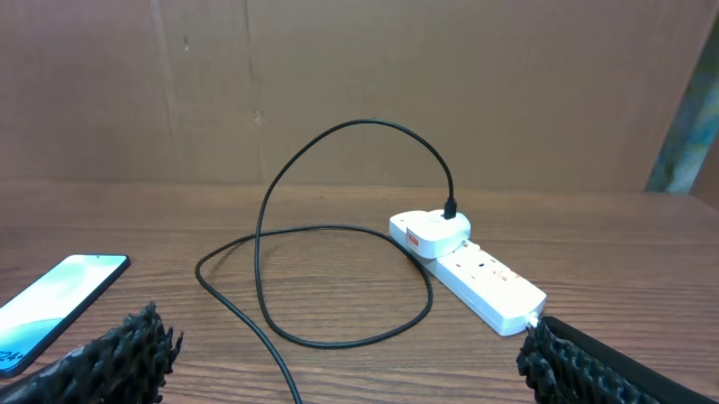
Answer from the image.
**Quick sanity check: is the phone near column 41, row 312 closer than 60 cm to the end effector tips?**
Yes.

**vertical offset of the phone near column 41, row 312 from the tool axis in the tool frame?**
16.8 cm down.

